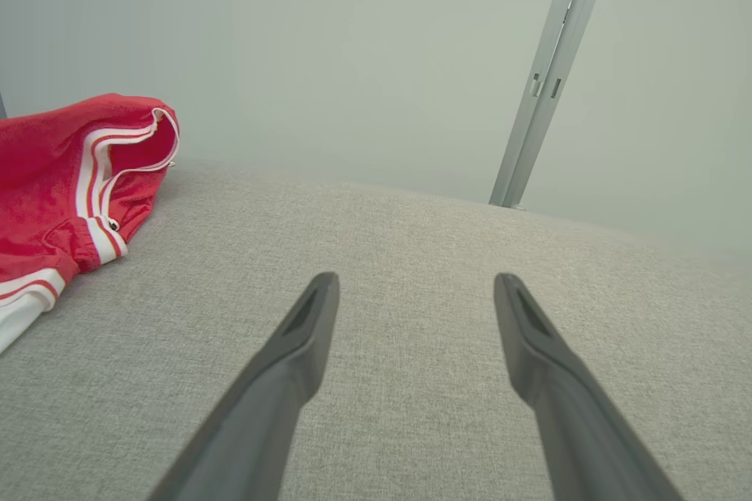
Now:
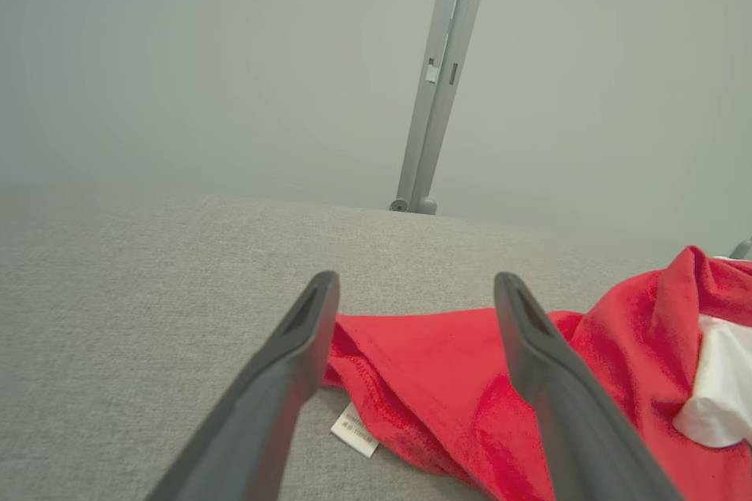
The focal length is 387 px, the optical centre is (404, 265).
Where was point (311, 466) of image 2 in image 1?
[469, 373]
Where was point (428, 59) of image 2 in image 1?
[533, 75]
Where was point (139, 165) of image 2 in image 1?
[271, 159]
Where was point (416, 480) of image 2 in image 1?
hidden
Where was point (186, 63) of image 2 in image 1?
[322, 73]
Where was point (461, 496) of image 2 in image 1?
hidden
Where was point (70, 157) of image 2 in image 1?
[218, 149]
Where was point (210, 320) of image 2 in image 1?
[375, 265]
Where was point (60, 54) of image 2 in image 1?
[224, 62]
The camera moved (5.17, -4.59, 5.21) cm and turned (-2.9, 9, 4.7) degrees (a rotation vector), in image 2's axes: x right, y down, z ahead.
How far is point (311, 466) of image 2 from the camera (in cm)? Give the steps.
In image 1: (469, 373)
Lens distortion: small
Without the rotation = (469, 373) rotated by (2.9, -9, -4.7) degrees = (415, 348)
Parallax in y = 348 − 466 = -118 px
Pixels from centre = 348 − 265 = 83 px
Depth = (focal length × move down − pixels from centre × move ahead) / parallax = (387 × (-4.59) − 83 × 5.21) / (-118) = (-1776.33 − 432.43) / (-118) = -2208.76 / (-118) = 18.7 cm
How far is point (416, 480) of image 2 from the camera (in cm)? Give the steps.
In image 1: hidden, so can't triangulate
Depth by eye ≈ 18.9 cm
